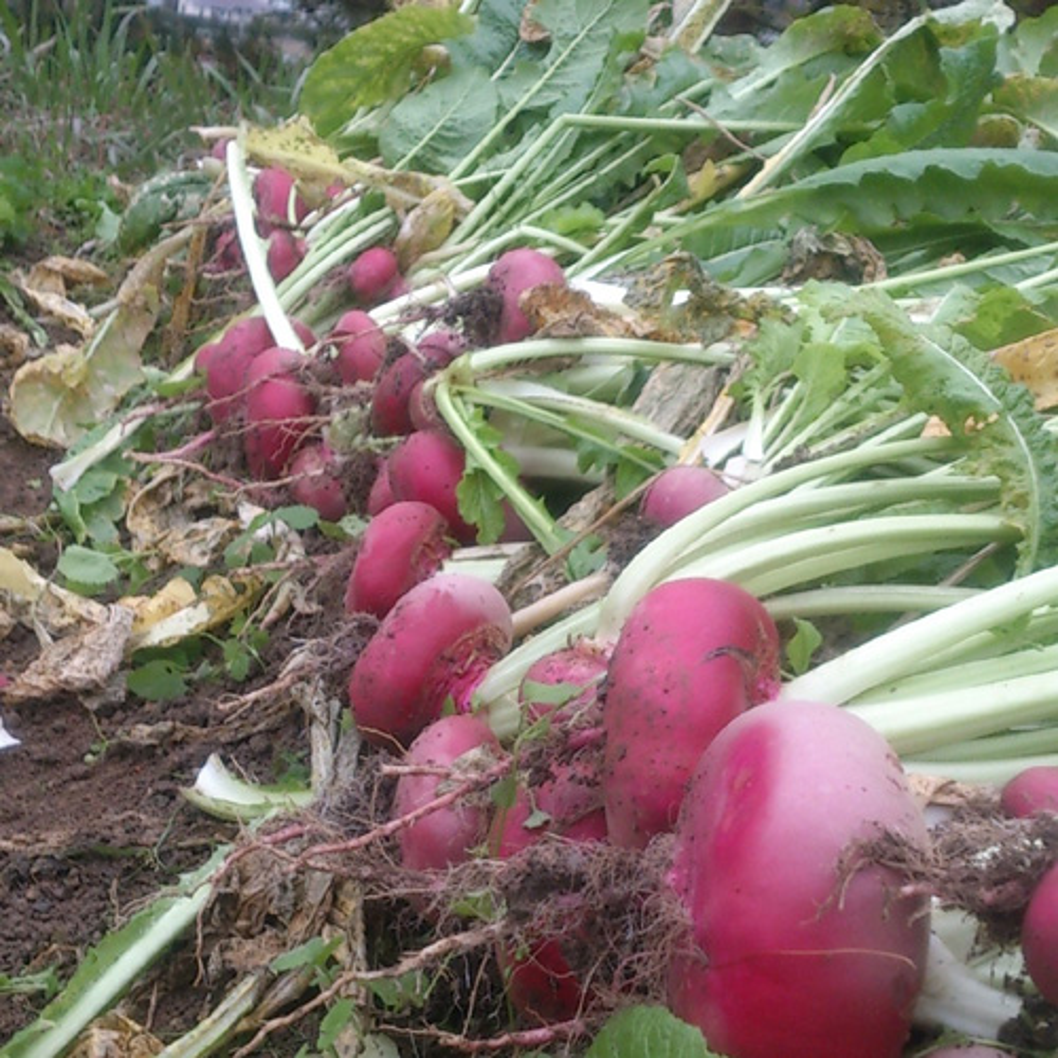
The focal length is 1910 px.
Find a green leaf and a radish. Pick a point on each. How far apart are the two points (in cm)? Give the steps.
Green leaf: at (373, 62), depth ≈ 160.3 cm
Radish: at (678, 695), depth ≈ 80.3 cm
Offset in the image plane ≈ 49.9 cm
Depth offset = 160.3 - 80.3 = 80.0 cm
Total distance = √(offset in the image plane² + depth offset²) = √(49.9² + 80.0²) = 94.3 cm
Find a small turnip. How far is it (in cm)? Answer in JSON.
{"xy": [428, 657], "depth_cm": 95.3}
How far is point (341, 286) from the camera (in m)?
1.458
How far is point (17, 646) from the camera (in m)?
1.209
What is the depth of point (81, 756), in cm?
110.2
